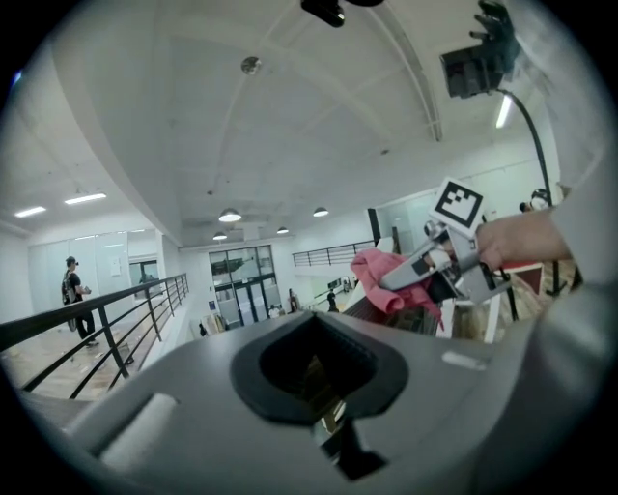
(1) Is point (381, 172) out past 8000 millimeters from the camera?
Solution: Nope.
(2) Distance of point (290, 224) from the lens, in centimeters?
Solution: The camera is 794 centimeters from point (290, 224).
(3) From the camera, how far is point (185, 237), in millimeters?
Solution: That's 5151 millimeters.
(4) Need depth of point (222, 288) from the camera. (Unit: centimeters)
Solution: Close to 606 centimeters.
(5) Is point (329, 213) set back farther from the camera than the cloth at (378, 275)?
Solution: Yep.
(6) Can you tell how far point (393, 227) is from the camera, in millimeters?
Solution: Depth: 4319 millimeters.
